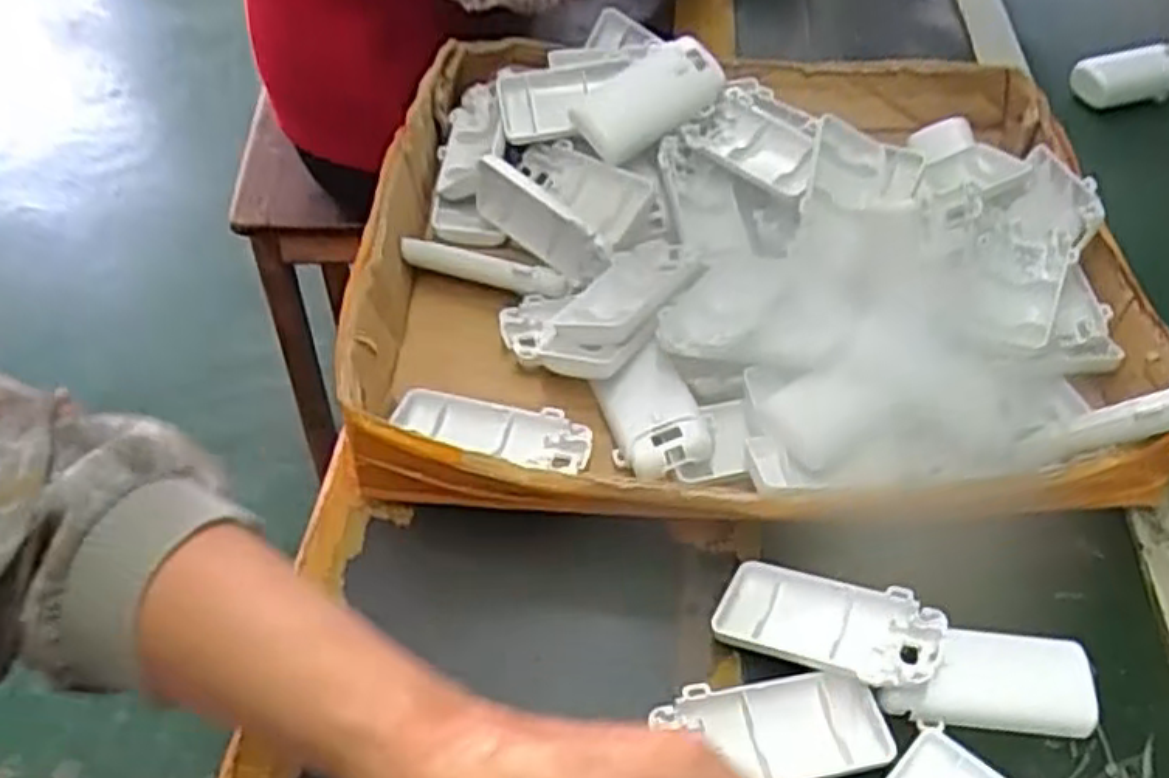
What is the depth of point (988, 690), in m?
0.417
